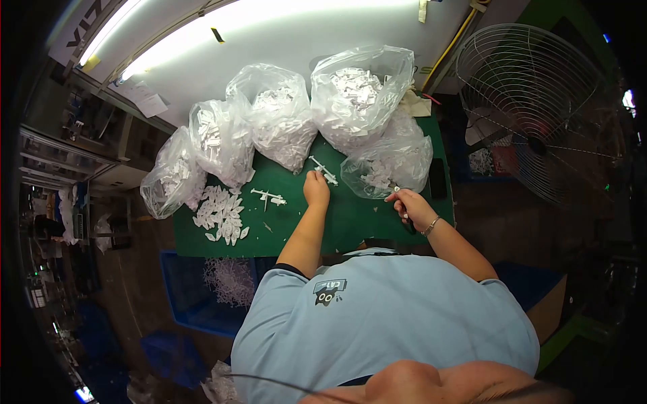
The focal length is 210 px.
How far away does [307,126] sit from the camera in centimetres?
65.1

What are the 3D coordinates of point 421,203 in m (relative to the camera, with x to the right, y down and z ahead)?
(0.206, 0.014, 0.438)

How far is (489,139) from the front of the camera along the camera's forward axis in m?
0.73

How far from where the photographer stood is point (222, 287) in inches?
54.68

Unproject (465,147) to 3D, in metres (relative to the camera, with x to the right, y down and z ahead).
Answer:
(0.960, -0.355, 1.206)

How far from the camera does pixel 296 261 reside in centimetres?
42.7

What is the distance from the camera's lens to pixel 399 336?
0.19 meters

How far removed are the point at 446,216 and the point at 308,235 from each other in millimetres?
515

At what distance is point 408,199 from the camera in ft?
1.48

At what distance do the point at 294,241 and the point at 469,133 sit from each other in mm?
1421

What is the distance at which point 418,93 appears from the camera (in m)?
0.73

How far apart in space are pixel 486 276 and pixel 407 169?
0.40m

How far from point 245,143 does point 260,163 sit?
0.12 m

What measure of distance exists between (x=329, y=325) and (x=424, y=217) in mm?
314

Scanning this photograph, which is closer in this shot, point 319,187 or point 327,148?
point 319,187

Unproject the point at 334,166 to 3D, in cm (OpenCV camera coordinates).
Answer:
(1.4, -10.5, 70.1)

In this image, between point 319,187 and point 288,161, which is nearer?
point 319,187

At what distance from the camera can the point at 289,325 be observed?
0.757ft

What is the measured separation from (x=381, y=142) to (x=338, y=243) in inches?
14.25

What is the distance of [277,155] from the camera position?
0.68m
